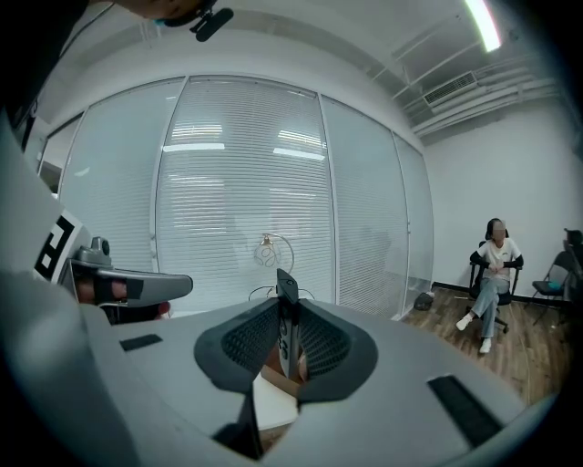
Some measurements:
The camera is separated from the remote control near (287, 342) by 10 centimetres.
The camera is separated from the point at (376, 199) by 109 centimetres.
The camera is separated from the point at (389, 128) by 123 centimetres.
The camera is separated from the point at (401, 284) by 123 centimetres.
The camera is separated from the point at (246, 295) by 73 centimetres.
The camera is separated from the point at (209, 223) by 68 centimetres.
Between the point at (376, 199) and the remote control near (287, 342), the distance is 131 centimetres.
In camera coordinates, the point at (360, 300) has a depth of 102 centimetres.
